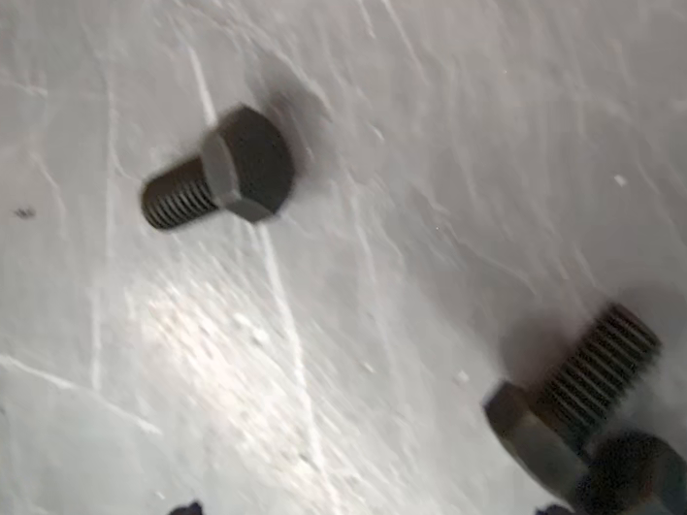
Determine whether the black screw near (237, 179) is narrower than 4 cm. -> Yes
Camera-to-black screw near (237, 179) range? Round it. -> The camera is separated from the black screw near (237, 179) by 13 cm.
